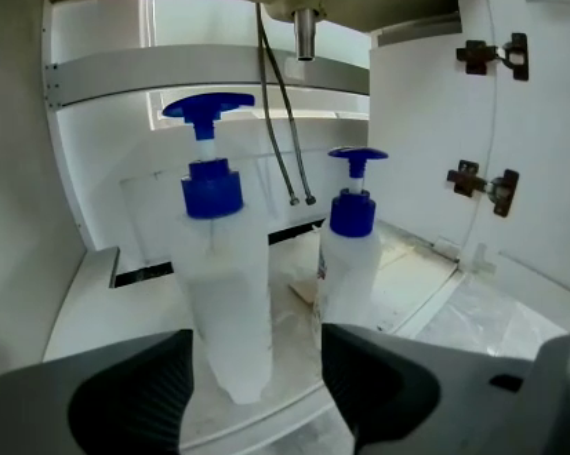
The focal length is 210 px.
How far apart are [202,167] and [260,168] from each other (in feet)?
1.543

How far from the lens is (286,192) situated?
0.612 metres

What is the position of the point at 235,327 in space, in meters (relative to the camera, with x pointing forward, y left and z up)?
(0.094, 0.023, -0.049)

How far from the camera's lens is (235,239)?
0.295ft

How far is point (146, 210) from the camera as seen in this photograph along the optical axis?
1.361ft

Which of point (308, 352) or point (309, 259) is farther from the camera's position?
point (309, 259)

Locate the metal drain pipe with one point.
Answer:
[302, 32]

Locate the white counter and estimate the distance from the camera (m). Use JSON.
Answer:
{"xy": [94, 299], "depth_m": 0.207}

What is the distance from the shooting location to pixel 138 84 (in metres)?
0.288

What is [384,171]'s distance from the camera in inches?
15.51

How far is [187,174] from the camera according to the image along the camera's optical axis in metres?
0.438

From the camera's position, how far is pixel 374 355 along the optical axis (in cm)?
5.4

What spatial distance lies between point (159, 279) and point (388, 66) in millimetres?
520

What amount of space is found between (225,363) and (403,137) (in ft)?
1.360

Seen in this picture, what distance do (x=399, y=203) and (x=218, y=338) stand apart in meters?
0.398

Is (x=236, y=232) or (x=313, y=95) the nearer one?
(x=236, y=232)

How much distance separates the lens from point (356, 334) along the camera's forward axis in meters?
0.070

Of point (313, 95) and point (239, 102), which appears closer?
point (239, 102)

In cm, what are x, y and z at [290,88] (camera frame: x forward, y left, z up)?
(46.5, -2.0, 34.5)
